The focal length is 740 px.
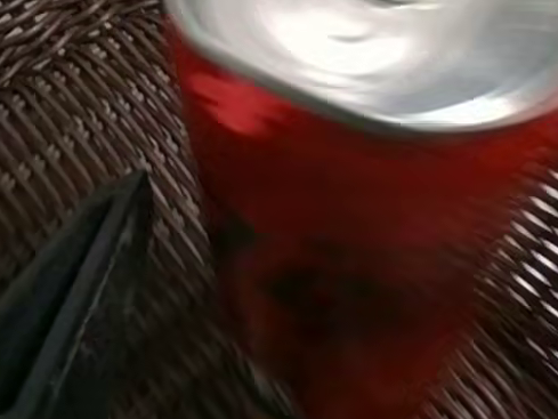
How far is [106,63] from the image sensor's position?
276 millimetres

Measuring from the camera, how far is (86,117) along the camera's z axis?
0.266 meters

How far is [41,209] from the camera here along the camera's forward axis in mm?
251

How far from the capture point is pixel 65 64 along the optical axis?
0.898 feet

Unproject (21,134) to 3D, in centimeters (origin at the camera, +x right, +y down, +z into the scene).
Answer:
(-9.0, -2.6, 26.3)

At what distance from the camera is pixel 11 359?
0.084m

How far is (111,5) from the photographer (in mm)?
288

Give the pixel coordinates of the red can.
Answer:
[352, 251]

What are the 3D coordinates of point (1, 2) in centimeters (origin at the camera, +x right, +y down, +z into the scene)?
(-9.7, -7.2, 26.1)

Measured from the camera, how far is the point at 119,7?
290mm

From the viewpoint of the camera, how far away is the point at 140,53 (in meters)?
0.279
